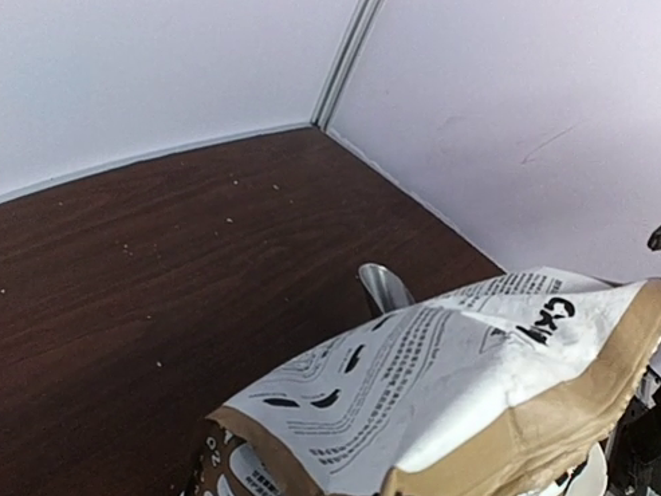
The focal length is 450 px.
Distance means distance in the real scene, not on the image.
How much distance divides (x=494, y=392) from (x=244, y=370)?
30.9 cm

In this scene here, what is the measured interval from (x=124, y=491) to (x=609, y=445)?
543 millimetres

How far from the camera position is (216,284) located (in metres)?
0.464

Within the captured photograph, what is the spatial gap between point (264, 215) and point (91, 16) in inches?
13.07

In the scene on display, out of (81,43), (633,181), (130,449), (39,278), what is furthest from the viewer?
(633,181)

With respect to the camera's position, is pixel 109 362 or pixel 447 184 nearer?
pixel 109 362

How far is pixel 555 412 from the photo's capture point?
0.130 meters

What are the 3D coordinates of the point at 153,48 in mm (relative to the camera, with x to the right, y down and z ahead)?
(-231, -257, 518)

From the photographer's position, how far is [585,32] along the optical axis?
0.546 meters

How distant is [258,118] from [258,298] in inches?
16.18

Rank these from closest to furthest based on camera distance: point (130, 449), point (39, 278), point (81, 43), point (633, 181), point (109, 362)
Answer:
point (130, 449) < point (109, 362) < point (39, 278) < point (81, 43) < point (633, 181)

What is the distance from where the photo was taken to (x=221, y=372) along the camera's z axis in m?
0.389

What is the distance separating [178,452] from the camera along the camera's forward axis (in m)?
0.318

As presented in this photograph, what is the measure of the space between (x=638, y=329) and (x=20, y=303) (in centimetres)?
47.9

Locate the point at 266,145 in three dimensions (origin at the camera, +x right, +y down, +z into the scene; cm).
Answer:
(-10.6, -16.7, 72.1)

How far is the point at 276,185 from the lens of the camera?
0.644 meters

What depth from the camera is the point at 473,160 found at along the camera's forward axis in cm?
72.5

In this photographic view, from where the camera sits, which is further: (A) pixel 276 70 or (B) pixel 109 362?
(A) pixel 276 70

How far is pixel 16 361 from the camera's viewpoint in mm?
319

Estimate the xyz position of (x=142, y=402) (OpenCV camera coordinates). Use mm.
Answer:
(-159, 125, 339)

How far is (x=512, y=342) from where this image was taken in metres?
0.151

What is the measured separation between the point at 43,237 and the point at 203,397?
256 millimetres

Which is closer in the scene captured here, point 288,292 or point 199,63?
point 288,292
